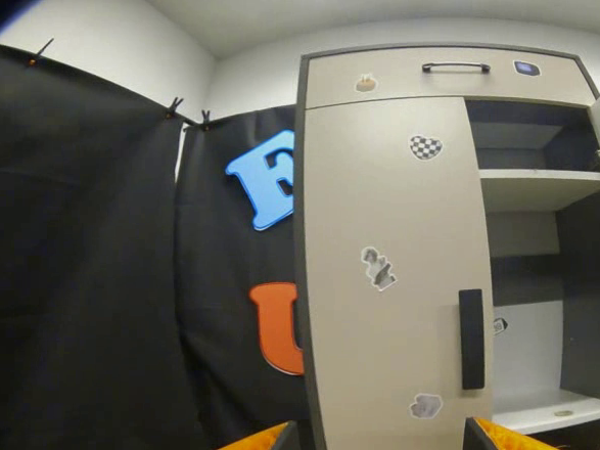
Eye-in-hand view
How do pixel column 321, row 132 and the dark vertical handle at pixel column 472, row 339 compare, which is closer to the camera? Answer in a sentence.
Checking pixel column 321, row 132 against the dark vertical handle at pixel column 472, row 339, the one with less depth is the dark vertical handle at pixel column 472, row 339.

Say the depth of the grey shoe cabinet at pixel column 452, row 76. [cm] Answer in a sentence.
From the lens, the grey shoe cabinet at pixel column 452, row 76 is about 45.4 centimeters away.

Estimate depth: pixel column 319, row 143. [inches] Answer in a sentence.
Pixel column 319, row 143 appears at a camera distance of 18.8 inches.

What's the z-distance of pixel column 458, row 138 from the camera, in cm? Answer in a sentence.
The distance between the lens and pixel column 458, row 138 is 42.6 centimeters.

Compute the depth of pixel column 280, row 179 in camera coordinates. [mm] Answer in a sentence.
Pixel column 280, row 179 is at a depth of 1012 millimeters.

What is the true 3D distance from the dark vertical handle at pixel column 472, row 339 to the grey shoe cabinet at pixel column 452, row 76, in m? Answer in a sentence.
The direct distance between the dark vertical handle at pixel column 472, row 339 and the grey shoe cabinet at pixel column 452, row 76 works out to 0.468 meters.

